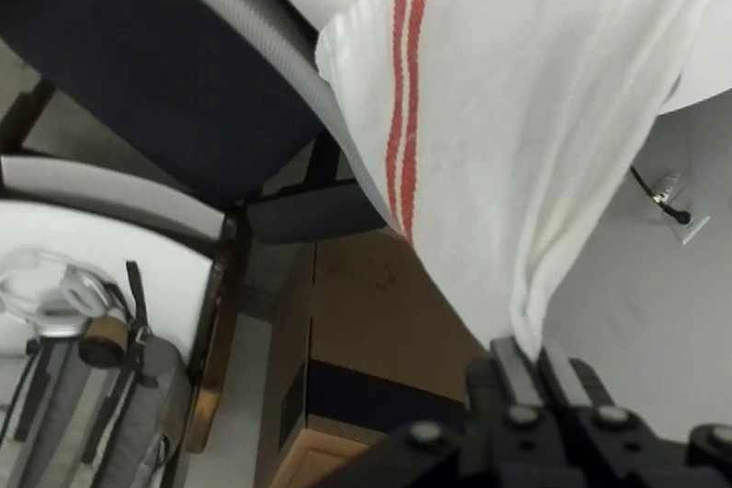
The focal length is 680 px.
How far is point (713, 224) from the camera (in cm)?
130.9
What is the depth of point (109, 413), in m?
1.374
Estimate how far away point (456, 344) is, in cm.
168.9
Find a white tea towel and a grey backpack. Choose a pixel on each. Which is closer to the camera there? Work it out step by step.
White tea towel: at (498, 74), depth: about 16.7 cm
Grey backpack: at (91, 432), depth: about 136.0 cm
Depths: 16.7 < 136.0
Closer to the camera: white tea towel
